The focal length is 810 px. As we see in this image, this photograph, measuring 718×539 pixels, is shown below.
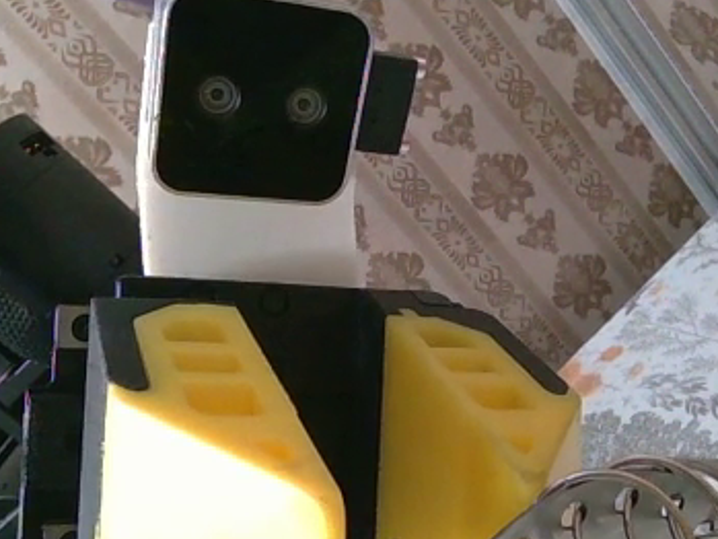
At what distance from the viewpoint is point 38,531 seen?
16.6cm

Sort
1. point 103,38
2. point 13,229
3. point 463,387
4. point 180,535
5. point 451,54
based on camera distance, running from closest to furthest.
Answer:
point 180,535, point 463,387, point 13,229, point 103,38, point 451,54

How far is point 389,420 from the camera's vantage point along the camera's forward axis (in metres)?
0.159

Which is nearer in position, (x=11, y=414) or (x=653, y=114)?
(x=11, y=414)

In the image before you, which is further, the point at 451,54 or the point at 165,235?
the point at 451,54

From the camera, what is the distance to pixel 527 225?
805 millimetres

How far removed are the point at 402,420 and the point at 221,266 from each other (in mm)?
55

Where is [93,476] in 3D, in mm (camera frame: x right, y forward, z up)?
(-39, 119, -31)

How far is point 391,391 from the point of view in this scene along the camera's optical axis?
0.518 ft

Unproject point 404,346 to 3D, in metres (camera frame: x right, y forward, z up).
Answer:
(0.009, 0.153, -0.015)

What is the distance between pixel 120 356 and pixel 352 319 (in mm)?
66

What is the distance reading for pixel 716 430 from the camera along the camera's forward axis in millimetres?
558

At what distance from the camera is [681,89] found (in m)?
0.788

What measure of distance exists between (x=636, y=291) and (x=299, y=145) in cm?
74.1

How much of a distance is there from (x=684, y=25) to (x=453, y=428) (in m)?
0.701

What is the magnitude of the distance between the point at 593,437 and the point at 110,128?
48.4 centimetres

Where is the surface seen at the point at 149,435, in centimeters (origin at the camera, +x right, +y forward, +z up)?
(-2.8, 10.7, -2.2)

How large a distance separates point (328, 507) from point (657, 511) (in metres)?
0.052

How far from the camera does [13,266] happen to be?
22.8 cm

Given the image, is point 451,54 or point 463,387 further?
point 451,54

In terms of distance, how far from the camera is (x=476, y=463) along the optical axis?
0.123 m

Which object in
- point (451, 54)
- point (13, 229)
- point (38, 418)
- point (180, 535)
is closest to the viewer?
point (180, 535)

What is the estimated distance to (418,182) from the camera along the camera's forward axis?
772 millimetres
